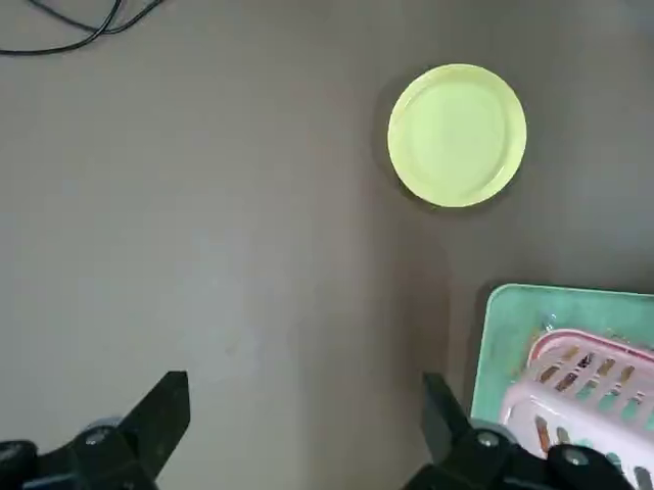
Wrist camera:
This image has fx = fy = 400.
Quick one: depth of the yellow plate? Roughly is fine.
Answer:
roughly 21 inches
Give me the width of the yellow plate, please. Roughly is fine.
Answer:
roughly 7 inches
